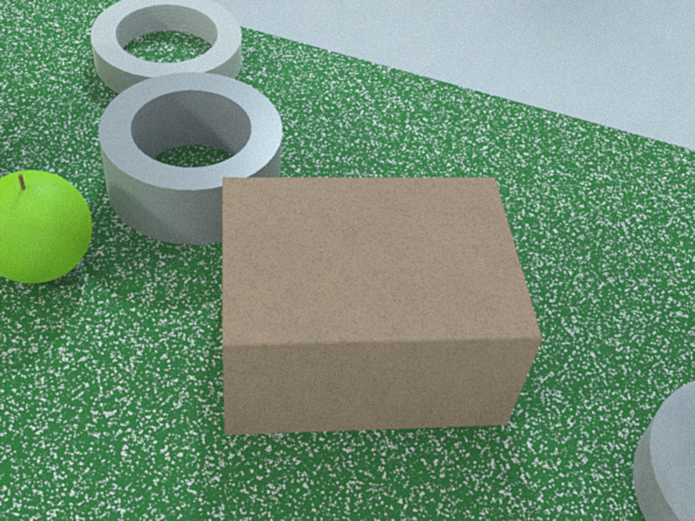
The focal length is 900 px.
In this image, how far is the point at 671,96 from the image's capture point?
2.177 metres

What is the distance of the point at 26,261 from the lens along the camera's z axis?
50.2 cm

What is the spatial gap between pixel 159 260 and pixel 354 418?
16.7cm

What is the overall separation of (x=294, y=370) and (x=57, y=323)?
0.163 meters

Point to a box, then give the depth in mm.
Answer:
(371, 305), 445 mm

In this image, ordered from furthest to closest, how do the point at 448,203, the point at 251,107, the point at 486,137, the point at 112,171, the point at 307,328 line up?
the point at 486,137 > the point at 251,107 > the point at 112,171 > the point at 448,203 > the point at 307,328

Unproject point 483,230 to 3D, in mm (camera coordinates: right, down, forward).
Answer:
(73, -16, 487)

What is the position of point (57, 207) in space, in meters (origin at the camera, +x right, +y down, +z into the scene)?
(-0.162, -0.030, 0.505)

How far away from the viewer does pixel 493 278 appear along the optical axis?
464mm

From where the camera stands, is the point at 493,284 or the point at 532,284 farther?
the point at 532,284

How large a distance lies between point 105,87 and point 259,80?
11.4 centimetres

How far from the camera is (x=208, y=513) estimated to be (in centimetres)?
45.1

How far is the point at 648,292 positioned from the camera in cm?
57.8

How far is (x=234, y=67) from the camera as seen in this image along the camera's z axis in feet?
2.230

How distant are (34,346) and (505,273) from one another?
10.44 inches

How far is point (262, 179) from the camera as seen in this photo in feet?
1.635

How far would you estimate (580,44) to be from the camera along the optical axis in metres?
2.292

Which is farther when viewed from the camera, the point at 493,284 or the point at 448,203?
the point at 448,203
